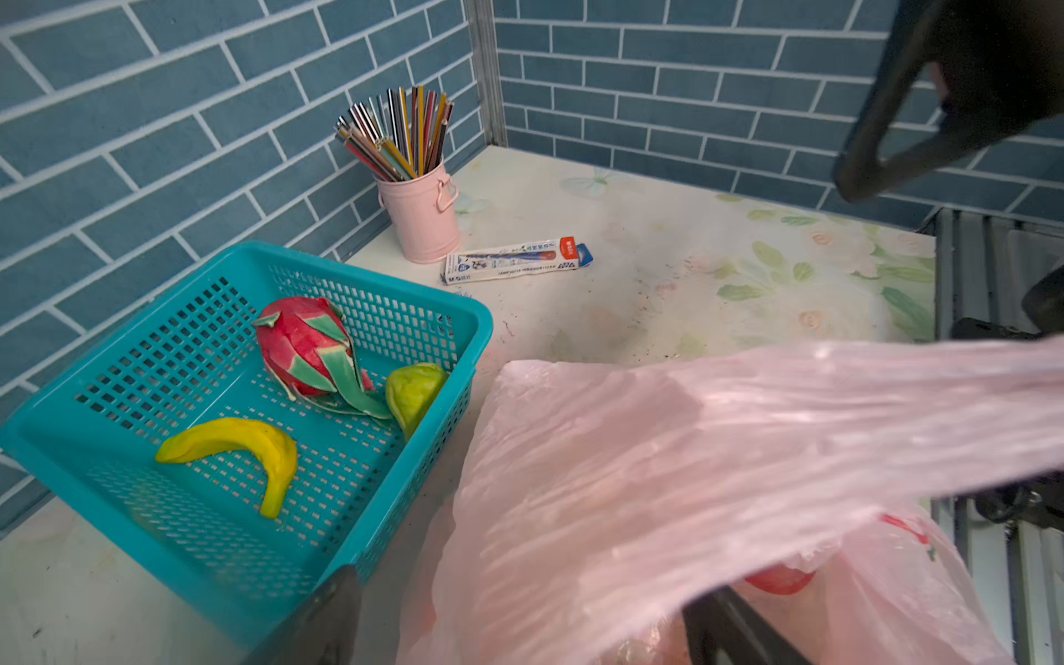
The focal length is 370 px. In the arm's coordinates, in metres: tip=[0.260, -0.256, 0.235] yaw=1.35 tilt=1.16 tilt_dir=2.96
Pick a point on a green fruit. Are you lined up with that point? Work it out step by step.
Green fruit: pixel (412, 386)
Spot straight below the gripper: (543, 654)
Error right in the image ≈ -0.105 m
Error up in the image ≈ 0.176 m
Image right, in the arm's axes = (cos(yaw), sin(yaw)) = (cos(1.35), sin(1.35)) = (0.219, 0.976)
Image up, in the arm's axes = (-sin(yaw), cos(yaw)) = (-0.976, 0.219)
Move = error right · image right + error up · image up = -0.105 · (0.219, 0.976) + 0.176 · (-0.976, 0.219) = (-0.195, -0.064) m
Target = tip + move = (0.260, -0.256) + (-0.195, -0.064) = (0.065, -0.320) m
Length of the move = √((-0.195)² + (-0.064)²) = 0.205 m
Lined up (within 0.02 m)? 0.205 ≥ 0.02, so no
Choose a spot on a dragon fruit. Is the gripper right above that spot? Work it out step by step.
Dragon fruit: pixel (305, 340)
Spot straight below the gripper: (543, 654)
Error right in the image ≈ -0.216 m
Error up in the image ≈ 0.226 m
Image right, in the arm's axes = (cos(yaw), sin(yaw)) = (cos(1.35), sin(1.35)) = (0.219, 0.976)
Image up, in the arm's axes = (-sin(yaw), cos(yaw)) = (-0.976, 0.219)
Move = error right · image right + error up · image up = -0.216 · (0.219, 0.976) + 0.226 · (-0.976, 0.219) = (-0.268, -0.161) m
Target = tip + move = (0.260, -0.256) + (-0.268, -0.161) = (-0.008, -0.417) m
Length of the move = √((-0.268)² + (-0.161)²) = 0.313 m
Lined up (within 0.02 m)? 0.313 ≥ 0.02, so no
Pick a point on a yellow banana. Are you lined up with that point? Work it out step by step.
Yellow banana: pixel (223, 435)
Spot straight below the gripper: (543, 654)
Error right in the image ≈ -0.303 m
Error up in the image ≈ 0.164 m
Image right, in the arm's axes = (cos(yaw), sin(yaw)) = (cos(1.35), sin(1.35)) = (0.219, 0.976)
Image up, in the arm's axes = (-sin(yaw), cos(yaw)) = (-0.976, 0.219)
Move = error right · image right + error up · image up = -0.303 · (0.219, 0.976) + 0.164 · (-0.976, 0.219) = (-0.226, -0.260) m
Target = tip + move = (0.260, -0.256) + (-0.226, -0.260) = (0.034, -0.516) m
Length of the move = √((-0.226)² + (-0.260)²) = 0.344 m
Lined up (within 0.02 m)? 0.344 ≥ 0.02, so no
